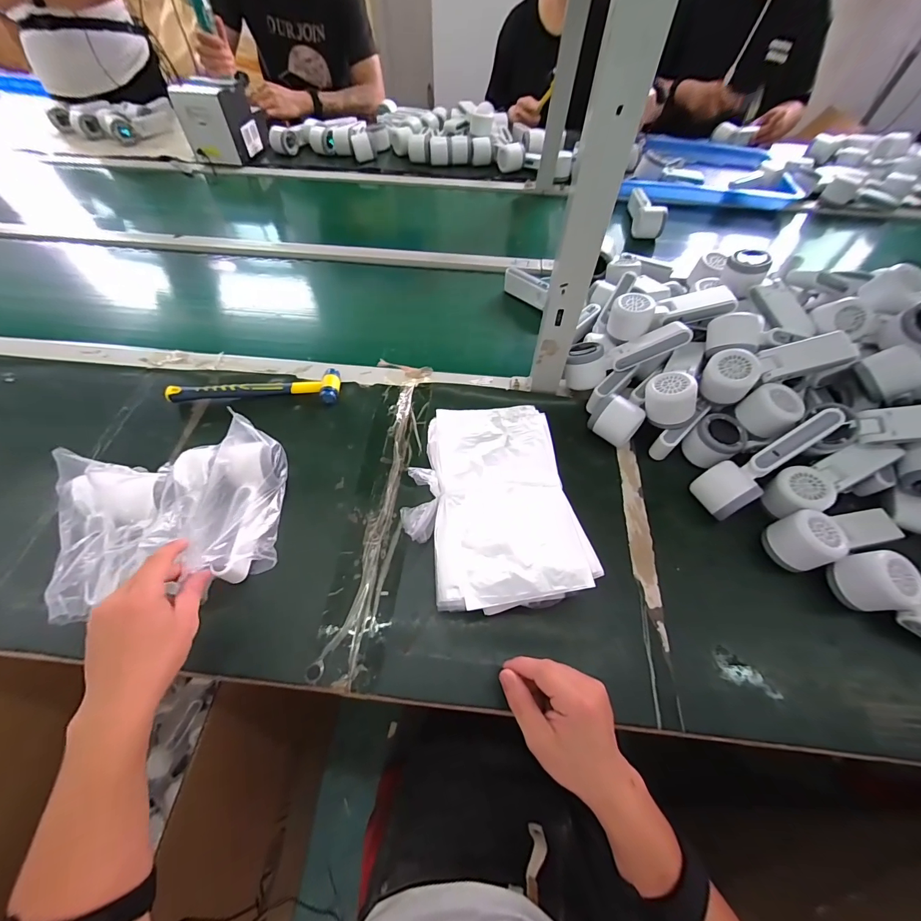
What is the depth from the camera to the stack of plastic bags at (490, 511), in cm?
45.9
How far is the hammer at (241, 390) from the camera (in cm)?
57.6
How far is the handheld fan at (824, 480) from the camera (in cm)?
46.6
